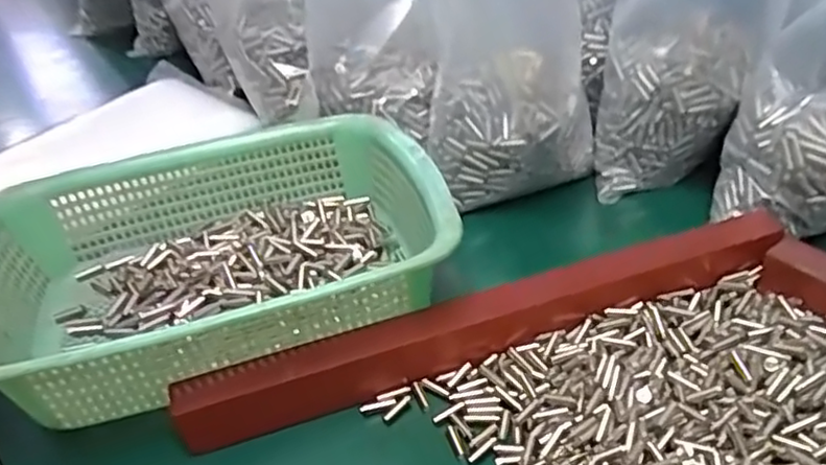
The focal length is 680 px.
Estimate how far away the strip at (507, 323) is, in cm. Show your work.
Endpoints: (174, 424), (783, 237)
True span ≈ 40.3 cm
Span in the image = sqrt((783 - 174)^2 + (424 - 237)^2) = 637 px
Depth = focal length * true span / span in the image = 680 * 40.3 / 637 = 43.0 cm
